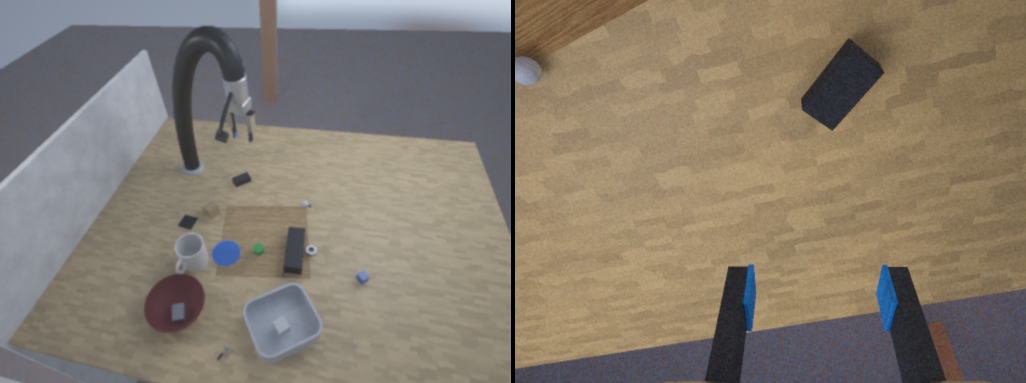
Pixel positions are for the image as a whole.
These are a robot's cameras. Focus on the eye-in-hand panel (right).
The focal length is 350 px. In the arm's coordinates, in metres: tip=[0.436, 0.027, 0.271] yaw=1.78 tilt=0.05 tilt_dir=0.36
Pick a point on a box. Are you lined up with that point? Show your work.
Box: at (841, 85)
Going straight down, the gripper lands at: (803, 76)
Offset right in the image ~ 0.032 m
Offset up in the image ~ 0.002 m
Image right, in the arm's axes = (cos(yaw), sin(yaw)) = (cos(1.78), sin(1.78)) = (-0.208, 0.978)
Image up, in the arm's axes = (-sin(yaw), cos(yaw)) = (-0.978, -0.208)
Move = offset right * image right + offset up * image up = 0.032 * (-0.208, 0.978) + 0.002 * (-0.978, -0.208) = (-0.009, 0.031) m
Target = tip + move = (0.436, 0.027) + (-0.009, 0.031) = (0.427, 0.058) m
Distance to move = sqrt((-0.009)**2 + 0.031**2) = 0.032 m
Lined up (within 0.02 m)? 0.032 >= 0.02, so no
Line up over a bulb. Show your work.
Bulb: at (521, 70)
Going straight down, the gripper lands at: (803, 76)
Offset right in the image ~ -0.238 m
Offset up in the image ~ 0.012 m
Image right, in the arm's axes = (cos(yaw), sin(yaw)) = (cos(1.78), sin(1.78)) = (-0.208, 0.978)
Image up, in the arm's axes = (-sin(yaw), cos(yaw)) = (-0.978, -0.208)
Move = offset right * image right + offset up * image up = -0.238 * (-0.208, 0.978) + 0.012 * (-0.978, -0.208) = (0.038, -0.235) m
Target = tip + move = (0.436, 0.027) + (0.038, -0.235) = (0.474, -0.208) m
Distance to move = sqrt(0.038**2 + (-0.235)**2) = 0.238 m
Lined up already (within 0.02 m)? 0.238 >= 0.02, so no
